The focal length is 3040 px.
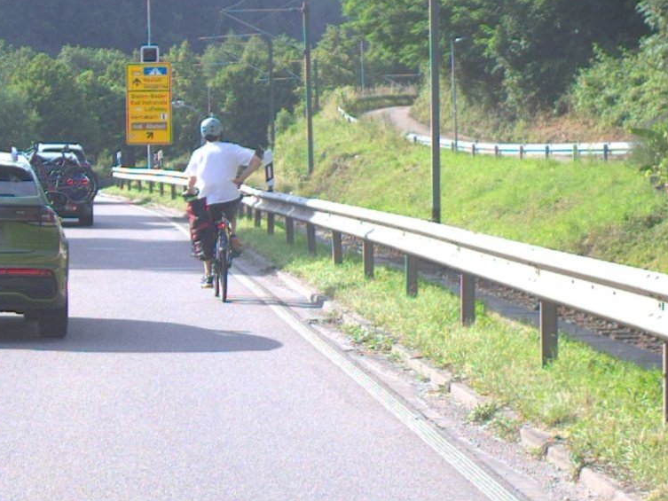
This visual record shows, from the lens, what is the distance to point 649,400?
53.8ft

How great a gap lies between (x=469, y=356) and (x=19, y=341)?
4857 mm

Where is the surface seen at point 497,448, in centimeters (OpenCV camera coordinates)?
(82, 99, 1548)

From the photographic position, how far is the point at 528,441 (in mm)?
15834

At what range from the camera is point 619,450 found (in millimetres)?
14283

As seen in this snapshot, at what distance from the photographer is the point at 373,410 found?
17820 millimetres

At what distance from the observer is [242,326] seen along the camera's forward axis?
25.7 metres

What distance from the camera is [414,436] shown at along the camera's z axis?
638 inches

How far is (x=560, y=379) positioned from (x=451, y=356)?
3.22 m

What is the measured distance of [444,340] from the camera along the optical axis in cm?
2185

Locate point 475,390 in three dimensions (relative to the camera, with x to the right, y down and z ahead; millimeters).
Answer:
(868, 858, 18840)

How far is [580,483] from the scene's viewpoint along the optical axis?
556 inches

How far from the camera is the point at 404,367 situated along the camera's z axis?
21127 mm

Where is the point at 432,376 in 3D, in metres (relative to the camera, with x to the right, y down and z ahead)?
(0.65, 0.84, 20.40)
